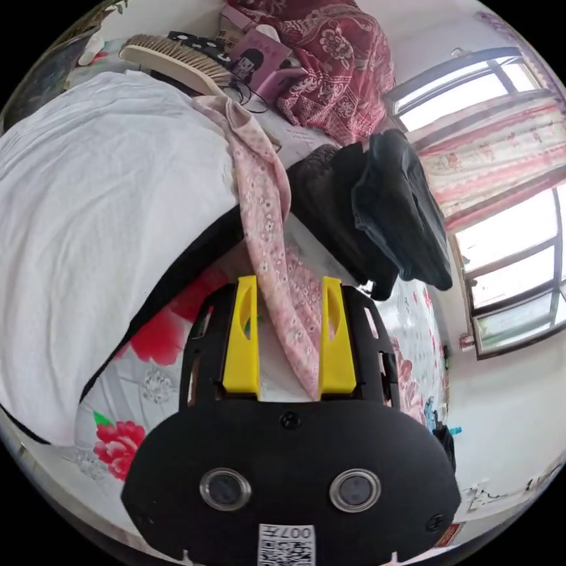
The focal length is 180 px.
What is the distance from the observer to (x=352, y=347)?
0.245ft

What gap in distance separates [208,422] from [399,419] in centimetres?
6.1

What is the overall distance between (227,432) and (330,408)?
0.106ft

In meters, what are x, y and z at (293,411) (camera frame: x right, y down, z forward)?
(0.003, 0.040, 0.049)

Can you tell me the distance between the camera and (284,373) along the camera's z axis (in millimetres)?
226

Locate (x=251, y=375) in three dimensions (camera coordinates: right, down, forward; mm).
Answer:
(-12, 36, 66)

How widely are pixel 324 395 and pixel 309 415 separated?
1.6 centimetres

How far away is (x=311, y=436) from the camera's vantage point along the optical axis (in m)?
0.042

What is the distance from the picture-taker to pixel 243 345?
0.077m

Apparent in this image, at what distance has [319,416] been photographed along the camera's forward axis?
1.86 inches

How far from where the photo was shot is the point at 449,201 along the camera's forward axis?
95.3 cm

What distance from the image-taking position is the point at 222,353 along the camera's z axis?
7.3 cm

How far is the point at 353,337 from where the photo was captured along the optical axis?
0.079 meters

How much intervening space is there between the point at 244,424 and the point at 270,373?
0.606 feet

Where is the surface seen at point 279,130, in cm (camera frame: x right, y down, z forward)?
(-2.1, -49.7, 48.5)

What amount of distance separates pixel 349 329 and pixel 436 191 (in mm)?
1590

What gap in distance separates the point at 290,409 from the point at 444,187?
1647 mm

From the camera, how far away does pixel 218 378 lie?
0.212 feet
